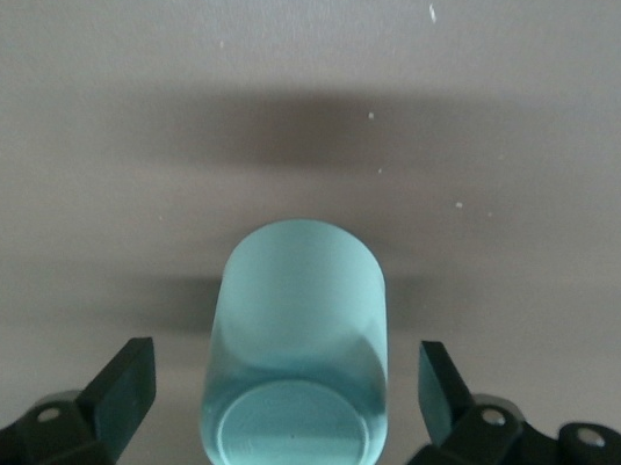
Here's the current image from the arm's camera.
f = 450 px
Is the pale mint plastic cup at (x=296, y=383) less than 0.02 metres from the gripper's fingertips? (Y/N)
N
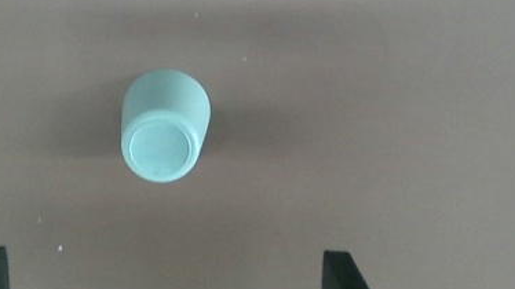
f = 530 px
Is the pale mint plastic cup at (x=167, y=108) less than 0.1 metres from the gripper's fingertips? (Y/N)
N
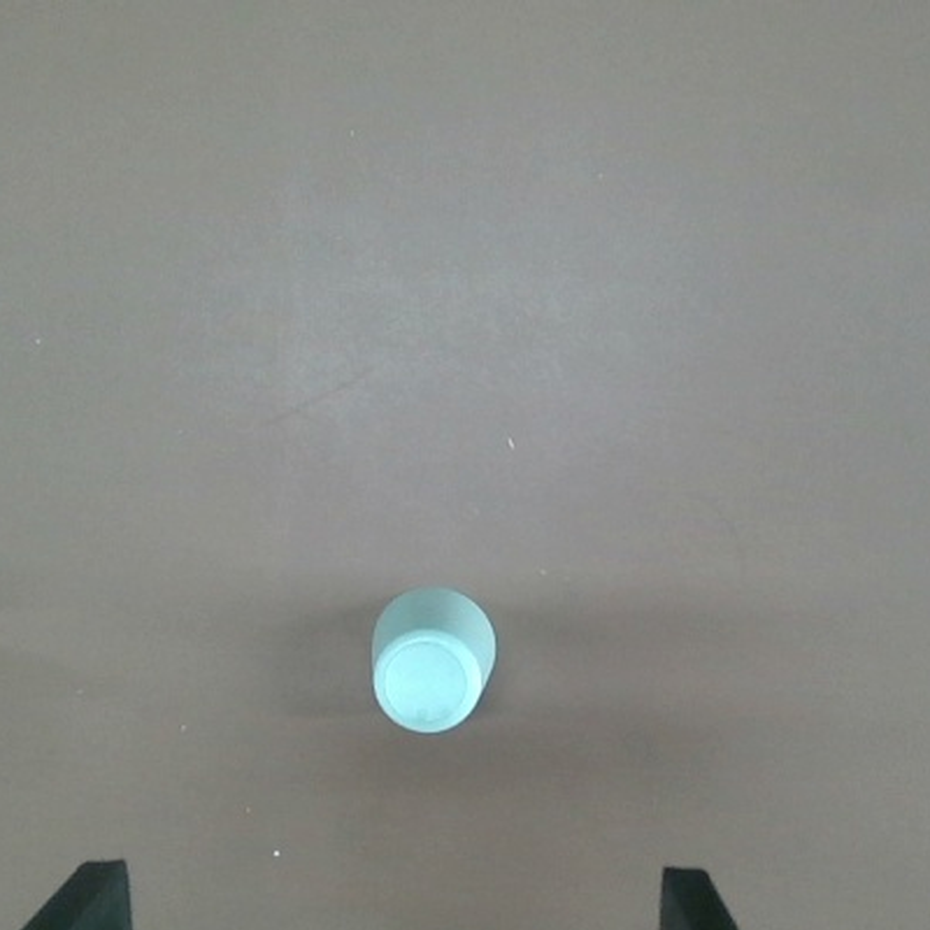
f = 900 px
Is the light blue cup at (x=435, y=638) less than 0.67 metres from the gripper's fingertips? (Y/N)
Y
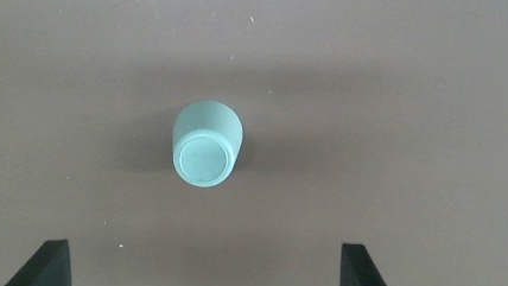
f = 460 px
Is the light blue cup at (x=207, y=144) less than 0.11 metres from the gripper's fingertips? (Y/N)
N
